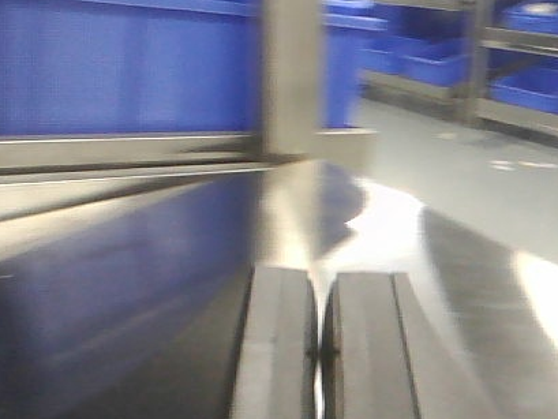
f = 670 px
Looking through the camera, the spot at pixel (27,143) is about 65.5 cm away.
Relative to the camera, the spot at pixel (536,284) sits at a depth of 48.0 cm.
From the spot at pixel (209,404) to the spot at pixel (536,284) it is 44.4 cm.
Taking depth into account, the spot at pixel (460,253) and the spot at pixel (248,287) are 44.9 cm apart.
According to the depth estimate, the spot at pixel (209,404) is 8.0 cm from the camera.
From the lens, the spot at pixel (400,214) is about 61.7 cm away.
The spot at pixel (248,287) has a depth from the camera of 10.8 cm.
